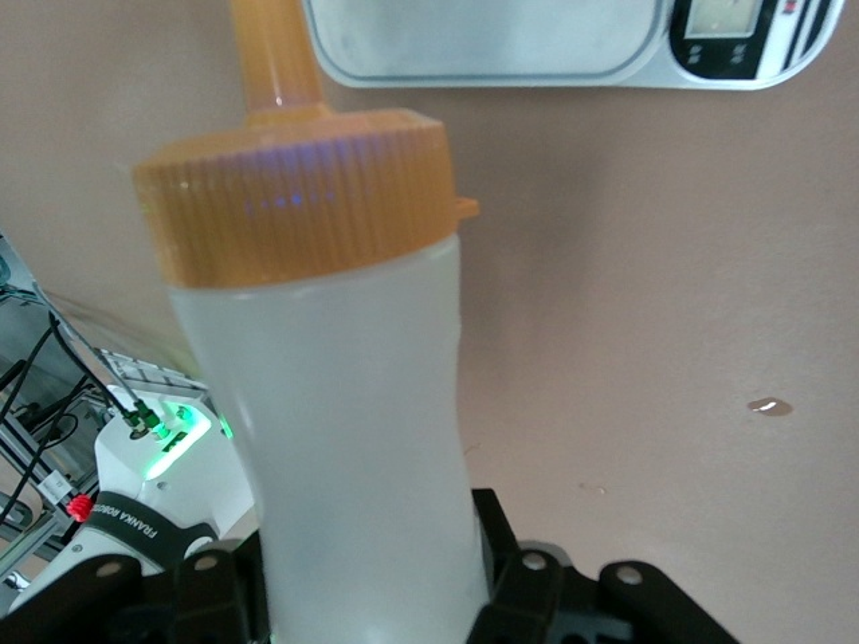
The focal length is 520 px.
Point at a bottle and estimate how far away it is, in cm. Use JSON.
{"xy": [302, 224], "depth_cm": 6.9}
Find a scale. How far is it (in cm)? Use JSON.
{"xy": [373, 43], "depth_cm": 22.0}
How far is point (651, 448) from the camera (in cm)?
35.4
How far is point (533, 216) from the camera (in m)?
0.281
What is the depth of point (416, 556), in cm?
10.0
